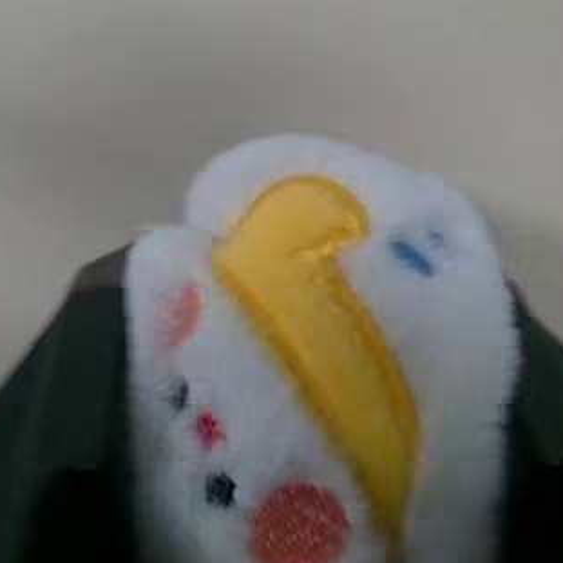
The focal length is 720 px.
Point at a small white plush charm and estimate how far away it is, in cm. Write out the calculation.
Position in the image: (312, 366)
Edge pixels: (129, 383), (513, 383)
Apparent size = 513 − 129 = 384 px
True size ≈ 3.6 cm
Depth = focal length × true size / apparent size = 720 × 3.6 / 384 = 6.8 cm
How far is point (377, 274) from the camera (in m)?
0.070
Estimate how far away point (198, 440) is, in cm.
6.5
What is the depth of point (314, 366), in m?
0.064
